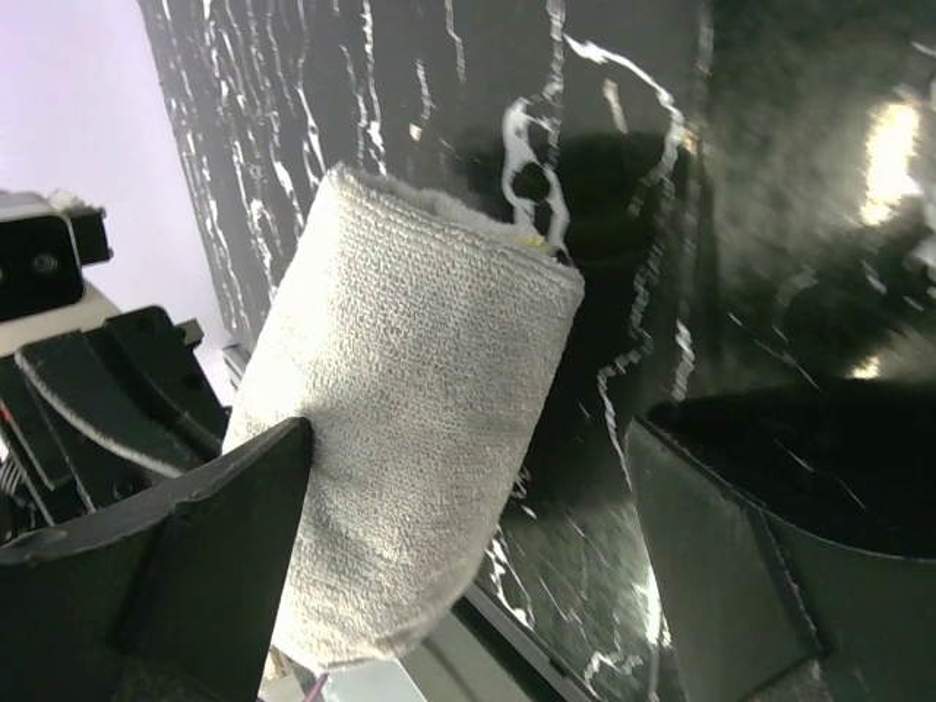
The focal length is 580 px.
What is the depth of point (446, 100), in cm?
17.8
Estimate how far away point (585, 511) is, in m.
0.182
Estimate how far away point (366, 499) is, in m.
0.146
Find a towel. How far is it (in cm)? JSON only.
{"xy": [414, 335], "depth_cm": 13.4}
